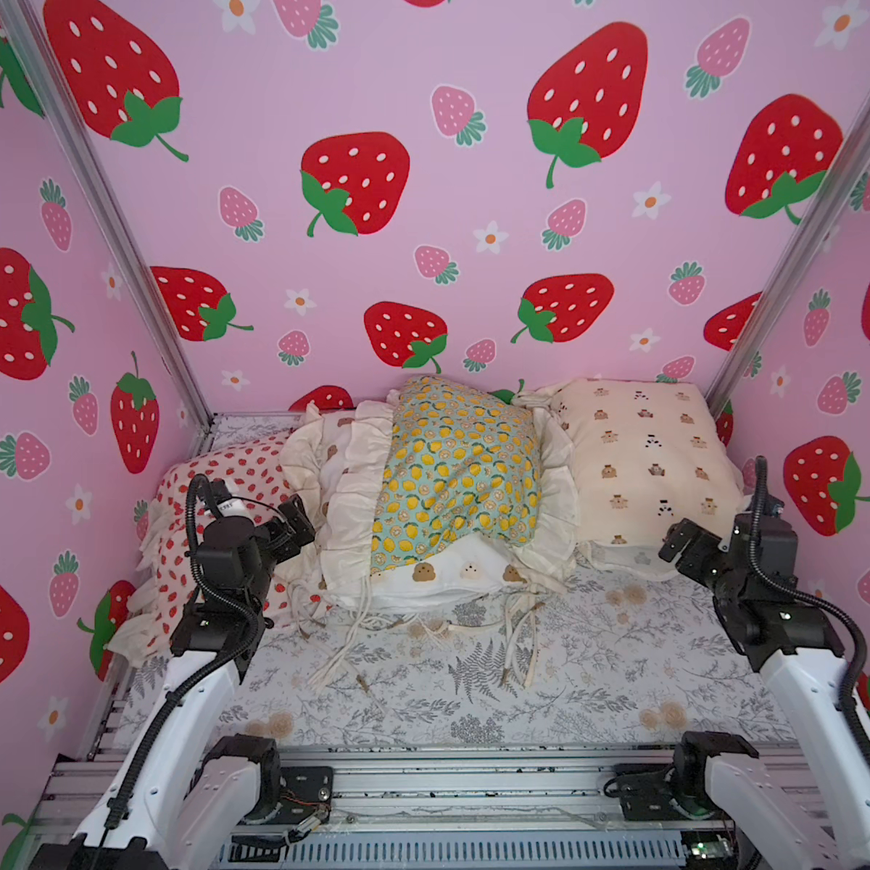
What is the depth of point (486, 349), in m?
1.16
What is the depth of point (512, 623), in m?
0.92
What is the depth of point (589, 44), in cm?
73.9
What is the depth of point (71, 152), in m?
0.80
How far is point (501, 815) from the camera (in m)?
0.74
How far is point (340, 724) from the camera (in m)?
0.82
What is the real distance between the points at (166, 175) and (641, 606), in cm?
108.1
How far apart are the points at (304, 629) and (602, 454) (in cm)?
64.7
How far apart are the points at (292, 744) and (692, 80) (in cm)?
115.2
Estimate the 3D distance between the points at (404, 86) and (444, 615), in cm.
84.0
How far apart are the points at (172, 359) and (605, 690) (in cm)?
103.9
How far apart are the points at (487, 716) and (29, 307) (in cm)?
89.6
